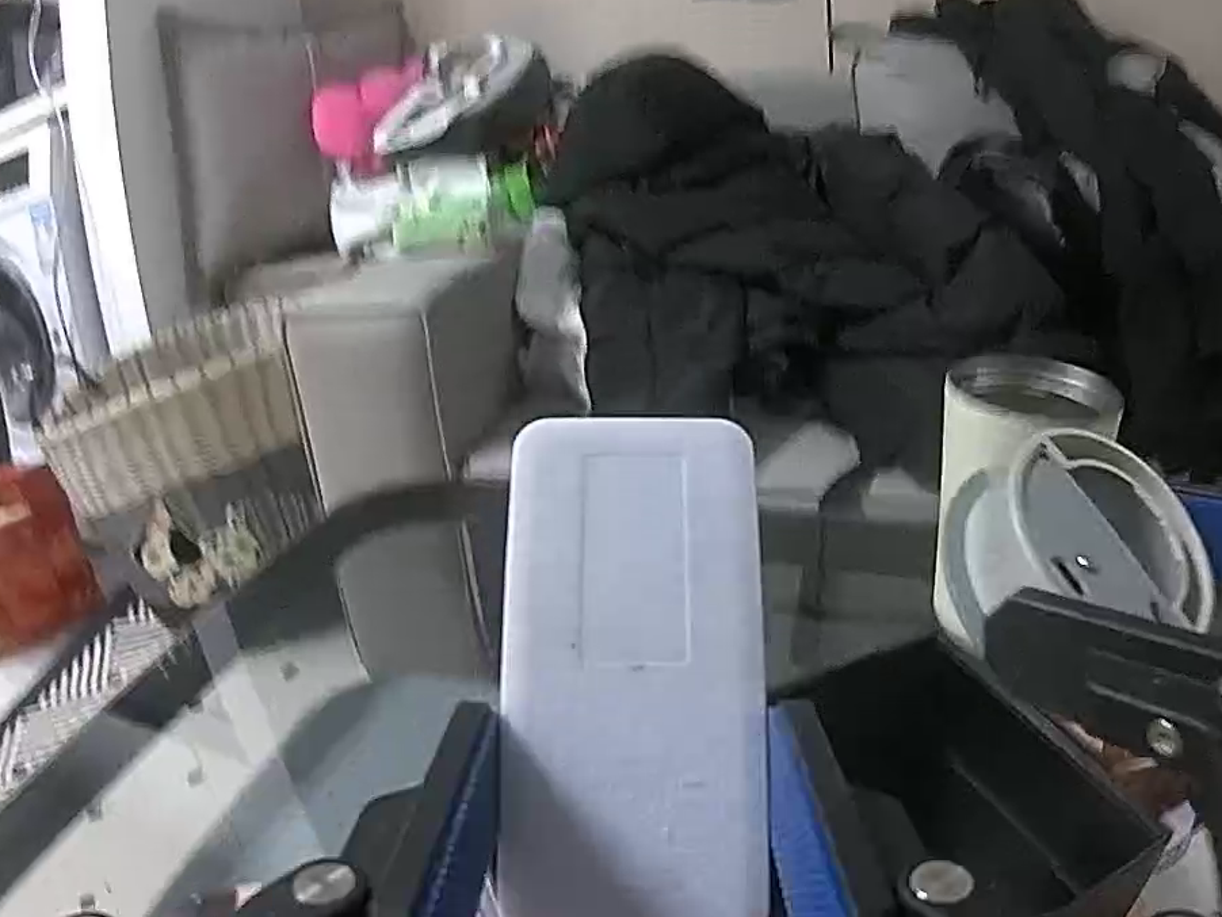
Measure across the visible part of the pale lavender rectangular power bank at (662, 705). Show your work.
True size: about 4.0 cm
Edges: (497, 705), (767, 705)
Size in the image = 767 - 497 = 270 px
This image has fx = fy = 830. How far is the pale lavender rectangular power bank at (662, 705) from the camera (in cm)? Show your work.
Distance = focal length * true size / size in the image = 830 * 4.0 / 270 = 12.3 cm
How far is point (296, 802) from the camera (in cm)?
32.4
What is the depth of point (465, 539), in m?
0.558
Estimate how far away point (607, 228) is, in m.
0.982
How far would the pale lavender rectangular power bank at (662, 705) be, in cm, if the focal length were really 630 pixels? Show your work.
Distance = focal length * true size / size in the image = 630 * 4.0 / 270 = 9.3 cm
